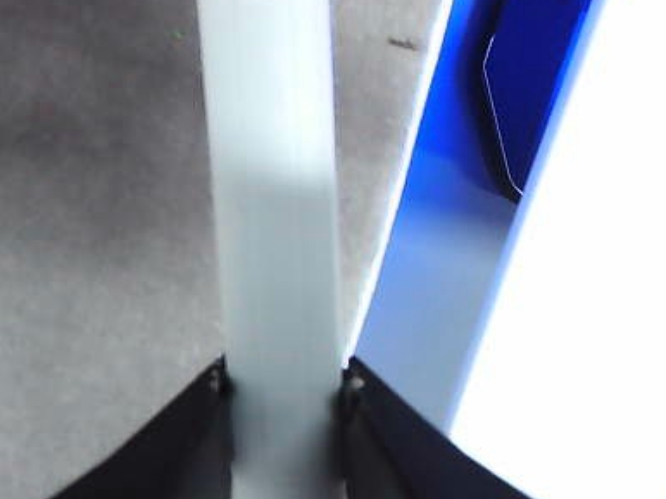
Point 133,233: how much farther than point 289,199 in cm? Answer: 14.4cm
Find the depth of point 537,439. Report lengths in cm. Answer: 25.8cm
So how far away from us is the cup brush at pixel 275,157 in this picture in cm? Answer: 11.2cm
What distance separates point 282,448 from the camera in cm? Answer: 11.9cm
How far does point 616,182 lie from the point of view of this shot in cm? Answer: 23.5cm
